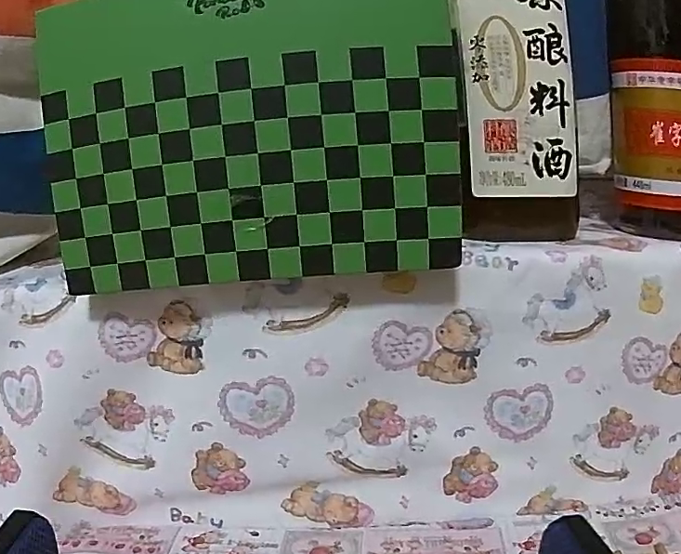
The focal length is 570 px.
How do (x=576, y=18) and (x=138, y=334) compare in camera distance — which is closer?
(x=138, y=334)

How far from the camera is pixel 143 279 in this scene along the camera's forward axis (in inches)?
9.32

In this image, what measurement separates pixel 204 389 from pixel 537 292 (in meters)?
0.168

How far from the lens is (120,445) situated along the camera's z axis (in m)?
0.276

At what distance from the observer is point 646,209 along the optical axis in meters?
0.294

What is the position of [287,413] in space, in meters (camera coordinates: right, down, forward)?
(-0.026, 0.066, 0.272)

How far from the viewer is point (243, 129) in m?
0.221

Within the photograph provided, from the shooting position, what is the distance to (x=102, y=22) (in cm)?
20.8

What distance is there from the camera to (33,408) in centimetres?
26.7

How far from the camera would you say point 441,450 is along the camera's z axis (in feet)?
0.921

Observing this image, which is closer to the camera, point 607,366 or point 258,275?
point 258,275

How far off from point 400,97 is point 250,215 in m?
0.078

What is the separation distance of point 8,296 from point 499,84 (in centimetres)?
27.3

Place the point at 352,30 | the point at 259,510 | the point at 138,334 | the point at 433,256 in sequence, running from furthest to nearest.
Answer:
the point at 259,510 > the point at 138,334 > the point at 433,256 > the point at 352,30

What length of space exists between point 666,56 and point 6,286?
1.254ft

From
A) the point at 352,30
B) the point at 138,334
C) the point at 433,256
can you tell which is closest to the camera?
the point at 352,30

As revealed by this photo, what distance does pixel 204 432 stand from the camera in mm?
274

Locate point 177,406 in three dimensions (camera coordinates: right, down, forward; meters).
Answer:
(-0.081, 0.064, 0.271)

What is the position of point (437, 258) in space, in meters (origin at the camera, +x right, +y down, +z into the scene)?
(0.040, -0.008, 0.237)

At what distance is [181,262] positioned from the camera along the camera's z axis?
23.5cm

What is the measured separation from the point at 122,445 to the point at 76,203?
132 millimetres

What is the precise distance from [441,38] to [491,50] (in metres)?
0.066

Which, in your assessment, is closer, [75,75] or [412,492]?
[75,75]
